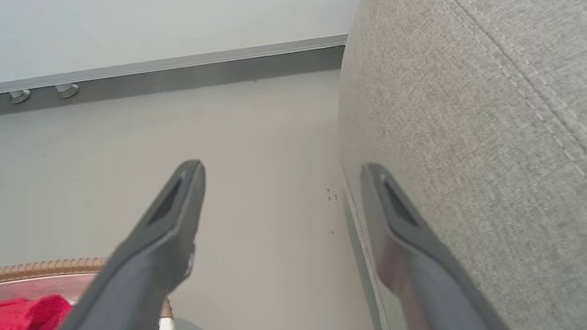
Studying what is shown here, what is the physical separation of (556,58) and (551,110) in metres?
0.026

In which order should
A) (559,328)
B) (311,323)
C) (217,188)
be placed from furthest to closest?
(217,188), (311,323), (559,328)

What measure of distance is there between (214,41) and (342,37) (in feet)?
0.682

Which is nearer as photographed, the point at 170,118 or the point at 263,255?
the point at 263,255

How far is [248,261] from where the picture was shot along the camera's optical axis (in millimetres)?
491

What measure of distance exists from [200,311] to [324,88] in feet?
1.386

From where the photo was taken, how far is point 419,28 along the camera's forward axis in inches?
9.20

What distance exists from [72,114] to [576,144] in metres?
0.759

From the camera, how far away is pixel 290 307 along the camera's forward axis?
45.0cm

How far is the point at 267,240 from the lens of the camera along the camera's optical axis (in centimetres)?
50.8

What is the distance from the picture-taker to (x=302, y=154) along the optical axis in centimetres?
59.8

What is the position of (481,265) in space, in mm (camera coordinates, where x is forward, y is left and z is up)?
(164, -77, -41)

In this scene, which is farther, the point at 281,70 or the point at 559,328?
the point at 281,70

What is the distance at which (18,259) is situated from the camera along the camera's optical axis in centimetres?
51.2

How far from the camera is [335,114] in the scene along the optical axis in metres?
0.653

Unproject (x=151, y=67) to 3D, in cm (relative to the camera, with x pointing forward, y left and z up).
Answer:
(65.2, 23.8, 16.5)

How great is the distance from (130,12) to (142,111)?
0.176 metres

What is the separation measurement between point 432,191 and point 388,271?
0.120m

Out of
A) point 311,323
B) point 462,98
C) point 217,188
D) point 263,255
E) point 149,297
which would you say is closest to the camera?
point 149,297

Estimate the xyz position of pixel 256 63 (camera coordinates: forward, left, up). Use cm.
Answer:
(75.2, 7.0, 19.5)

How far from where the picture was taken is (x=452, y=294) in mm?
71

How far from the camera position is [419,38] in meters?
0.231

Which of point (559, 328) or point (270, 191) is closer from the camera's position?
point (559, 328)
